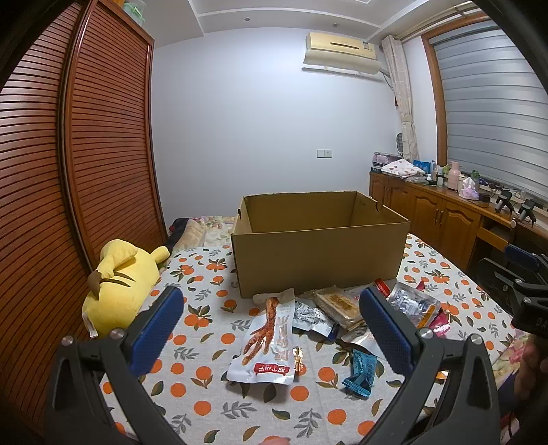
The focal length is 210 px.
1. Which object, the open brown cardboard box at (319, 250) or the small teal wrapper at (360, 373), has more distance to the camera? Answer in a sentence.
Comparing the open brown cardboard box at (319, 250) with the small teal wrapper at (360, 373), the object at greater depth is the open brown cardboard box.
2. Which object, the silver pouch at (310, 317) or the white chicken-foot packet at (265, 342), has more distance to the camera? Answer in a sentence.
Comparing the silver pouch at (310, 317) with the white chicken-foot packet at (265, 342), the object at greater depth is the silver pouch.
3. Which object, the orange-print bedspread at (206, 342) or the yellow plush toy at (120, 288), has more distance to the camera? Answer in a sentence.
Comparing the orange-print bedspread at (206, 342) with the yellow plush toy at (120, 288), the object at greater depth is the yellow plush toy.
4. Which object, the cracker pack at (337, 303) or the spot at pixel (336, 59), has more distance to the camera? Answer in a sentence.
Comparing the cracker pack at (337, 303) with the spot at pixel (336, 59), the object at greater depth is the spot at pixel (336, 59).
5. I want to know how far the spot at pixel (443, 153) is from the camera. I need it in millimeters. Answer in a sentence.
The depth of the spot at pixel (443, 153) is 1440 mm.
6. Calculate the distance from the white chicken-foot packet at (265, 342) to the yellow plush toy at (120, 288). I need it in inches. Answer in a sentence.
The direct distance between the white chicken-foot packet at (265, 342) and the yellow plush toy at (120, 288) works out to 17.7 in.
